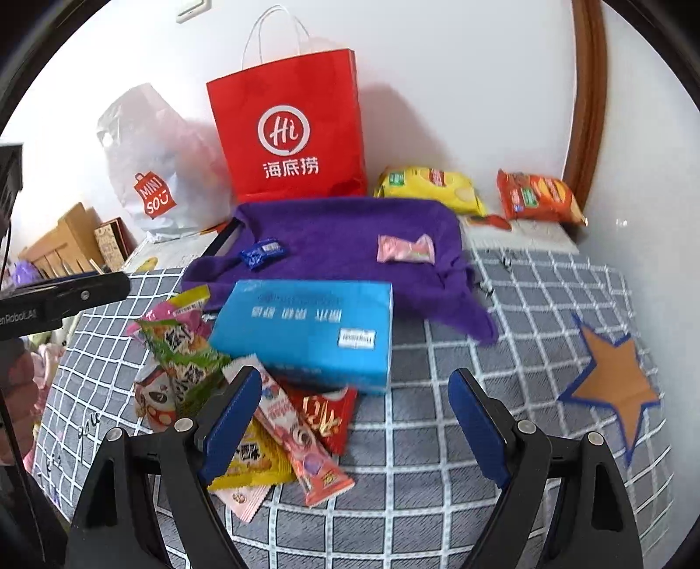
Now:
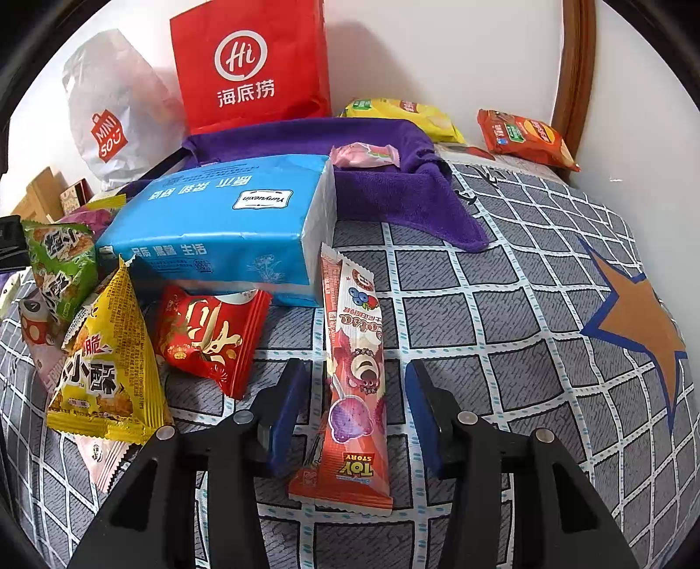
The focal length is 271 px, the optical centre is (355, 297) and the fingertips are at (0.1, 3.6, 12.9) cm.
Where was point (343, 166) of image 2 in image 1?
[390, 261]
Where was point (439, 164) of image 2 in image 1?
[466, 272]
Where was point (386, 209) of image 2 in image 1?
[427, 313]
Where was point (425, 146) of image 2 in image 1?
[455, 249]
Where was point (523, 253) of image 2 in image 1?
[523, 341]
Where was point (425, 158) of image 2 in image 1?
[456, 267]
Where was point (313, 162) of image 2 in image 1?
[382, 294]
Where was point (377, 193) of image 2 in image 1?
[420, 301]
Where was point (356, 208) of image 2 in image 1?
[405, 312]
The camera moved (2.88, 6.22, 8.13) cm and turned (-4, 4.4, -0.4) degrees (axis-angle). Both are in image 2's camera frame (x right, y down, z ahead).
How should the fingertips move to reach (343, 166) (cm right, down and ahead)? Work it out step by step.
Match in image 1: (390, 261)
Lens distortion: too large to triangulate
Estimated depth ~ 24.1 cm
Right of the camera ~ -1.2 cm
Down from the camera ~ -12.7 cm
From the fingertips = (right, down, depth) - fingertips = (-1.2, -12.7, 24.1) - (0.1, 3.6, 12.9) = (-1.3, -16.3, 11.2) cm
Between the fingers? no
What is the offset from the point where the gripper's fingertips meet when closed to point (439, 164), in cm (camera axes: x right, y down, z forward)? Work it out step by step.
Match in image 1: (466, 272)
Lens distortion: too large to triangulate
Estimated depth ~ 19.4 cm
Right of the camera ~ 6.8 cm
Down from the camera ~ -10.9 cm
From the fingertips = (right, down, depth) - fingertips = (6.8, -10.9, 19.4) - (0.1, 3.6, 12.9) = (6.7, -14.5, 6.5) cm
Between the fingers? no
